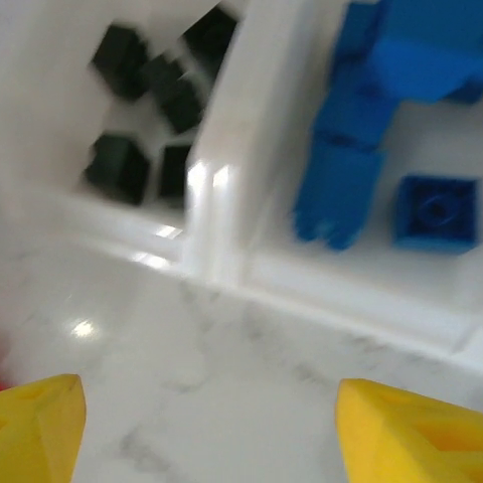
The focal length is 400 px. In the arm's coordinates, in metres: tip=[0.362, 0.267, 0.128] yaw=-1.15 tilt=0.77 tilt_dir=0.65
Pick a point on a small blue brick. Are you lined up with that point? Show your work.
Small blue brick: pixel (354, 116)
Where the gripper would land if it went straight down: (258, 384)
Offset right in the image: about 0.053 m
Offset up in the image: about 0.120 m
Image right, in the arm's axes = (cos(yaw), sin(yaw)) = (cos(-1.15), sin(-1.15)) = (0.408, -0.913)
Image up, in the arm's axes = (-sin(yaw), cos(yaw)) = (0.913, 0.408)
Move = offset right * image right + offset up * image up = 0.053 * (0.408, -0.913) + 0.120 * (0.913, 0.408) = (0.131, 0.001) m
Target = tip + move = (0.362, 0.267) + (0.131, 0.001) = (0.493, 0.268) m
Distance to move = sqrt(0.131^2 + 0.001^2) = 0.131 m
Lined up (within 0.02 m)? 0.131 >= 0.02, so no
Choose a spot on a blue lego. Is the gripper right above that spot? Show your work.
Blue lego: pixel (437, 210)
Where the gripper would land if it went straight down: (258, 384)
Offset right in the image: about 0.085 m
Offset up in the image: about 0.075 m
Image right, in the arm's axes = (cos(yaw), sin(yaw)) = (cos(-1.15), sin(-1.15)) = (0.408, -0.913)
Image up, in the arm's axes = (-sin(yaw), cos(yaw)) = (0.913, 0.408)
Move = offset right * image right + offset up * image up = 0.085 * (0.408, -0.913) + 0.075 * (0.913, 0.408) = (0.103, -0.047) m
Target = tip + move = (0.362, 0.267) + (0.103, -0.047) = (0.465, 0.220) m
Distance to move = sqrt(0.103^2 + (-0.047)^2) = 0.113 m
Lined up (within 0.02 m)? 0.113 >= 0.02, so no
